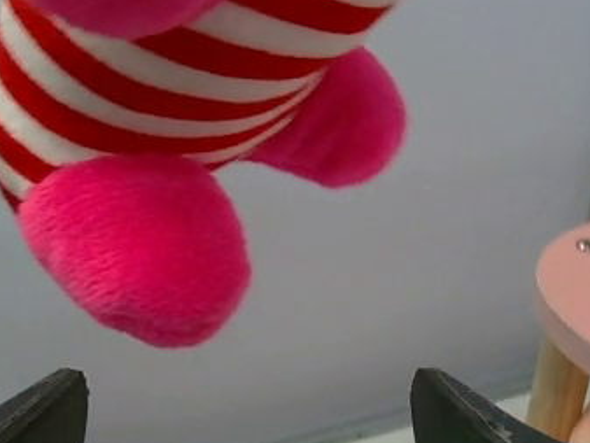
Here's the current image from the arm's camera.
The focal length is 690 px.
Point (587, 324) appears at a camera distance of three hundred three millimetres.
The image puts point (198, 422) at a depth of seven hundred fifty-one millimetres.
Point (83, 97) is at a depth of one hundred fifteen millimetres.
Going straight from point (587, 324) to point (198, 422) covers five hundred thirty-eight millimetres.
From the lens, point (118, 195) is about one hundred twenty-one millimetres away.
